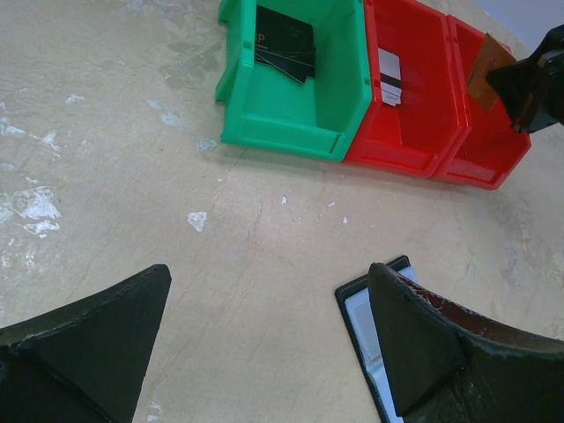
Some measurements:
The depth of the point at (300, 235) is 32.8 centimeters.
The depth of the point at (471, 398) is 7.0 centimeters.
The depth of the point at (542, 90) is 30.5 centimeters.
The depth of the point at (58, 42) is 26.8 centimeters.
